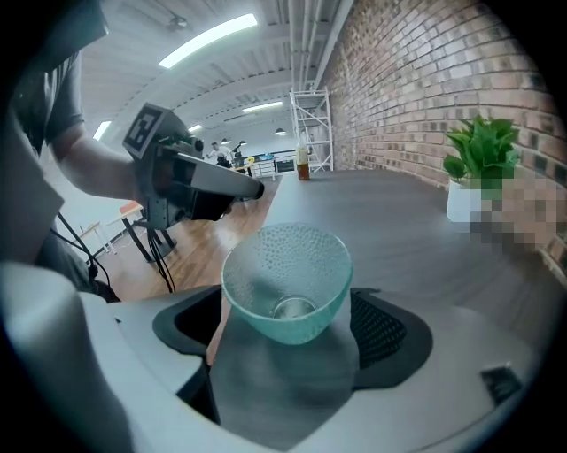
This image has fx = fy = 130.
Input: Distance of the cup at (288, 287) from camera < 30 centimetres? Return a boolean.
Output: True
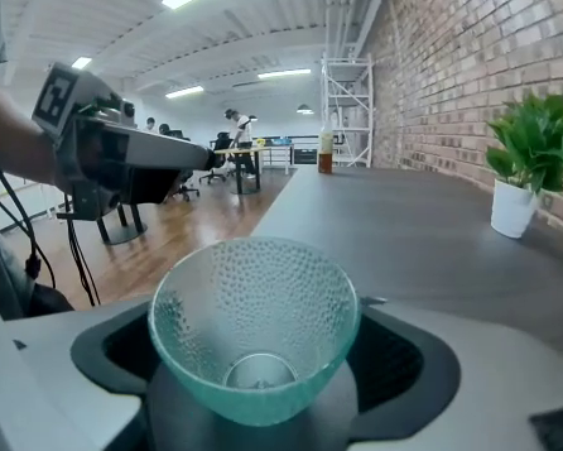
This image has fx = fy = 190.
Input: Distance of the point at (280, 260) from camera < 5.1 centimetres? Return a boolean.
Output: False
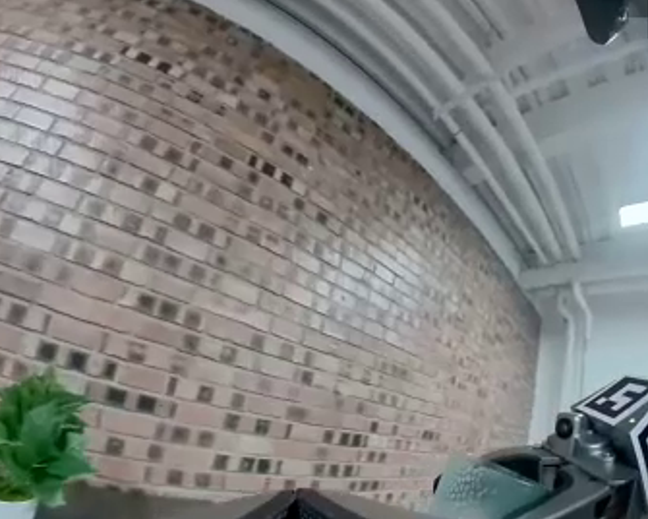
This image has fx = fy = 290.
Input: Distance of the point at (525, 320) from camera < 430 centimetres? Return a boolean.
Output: True
